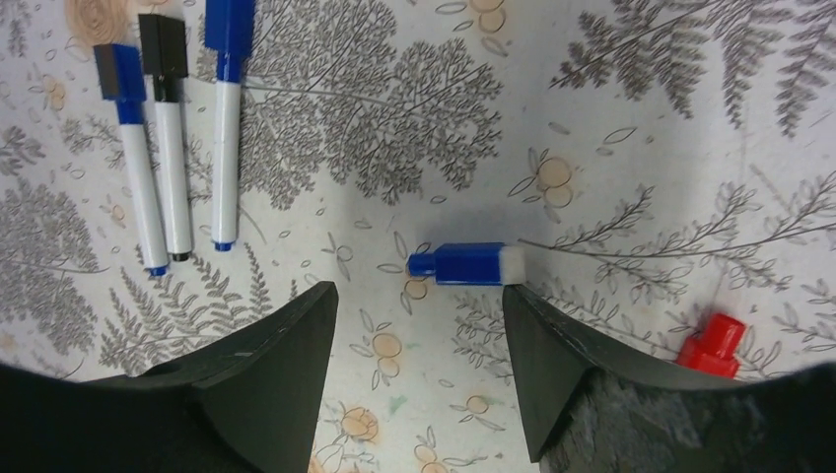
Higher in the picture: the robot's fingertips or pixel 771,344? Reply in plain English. The robot's fingertips are higher in the picture.
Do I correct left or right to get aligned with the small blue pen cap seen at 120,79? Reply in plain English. With the gripper as reference, the small blue pen cap seen at 120,79 sits to the left.
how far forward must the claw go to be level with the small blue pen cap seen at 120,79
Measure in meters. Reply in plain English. For the fingertips to be even with the small blue pen cap seen at 120,79, the arm must advance 0.087 meters.
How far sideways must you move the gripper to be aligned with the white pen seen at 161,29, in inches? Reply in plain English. The side offset from the fingertips to the white pen seen at 161,29 works out to 4.1 inches to the left.
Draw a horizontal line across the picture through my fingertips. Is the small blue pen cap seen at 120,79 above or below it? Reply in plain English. The small blue pen cap seen at 120,79 appears above the fingertips in the picture.
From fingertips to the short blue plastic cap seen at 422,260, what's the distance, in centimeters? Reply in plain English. The short blue plastic cap seen at 422,260 is located 1.2 centimeters from the end effector's fingertips.
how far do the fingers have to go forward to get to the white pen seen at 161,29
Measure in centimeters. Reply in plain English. Only counting the approach direction, the white pen seen at 161,29 is forward of the fingertip plane by 9.1 centimeters.
